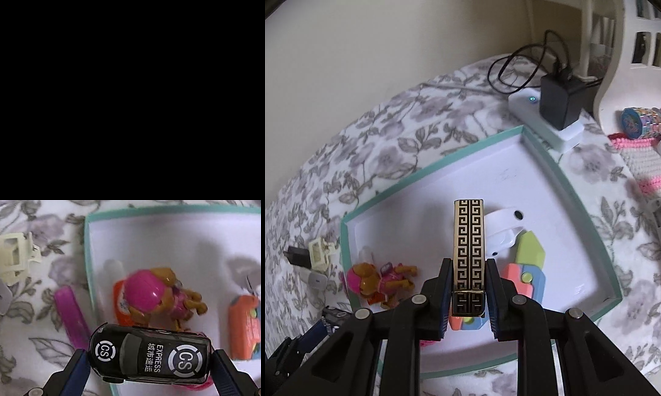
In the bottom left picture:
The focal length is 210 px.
Does the black toy car at 149,359 measure wider than 10mm across?
yep
Seen from the camera, which is farther off, the black toy car at 149,359 or the cream clip at 11,256?
cream clip
Based on this photo, what's the distance between the black toy car at 149,359 and the purple strip at 70,316? (Unit: mm) Number only.
111
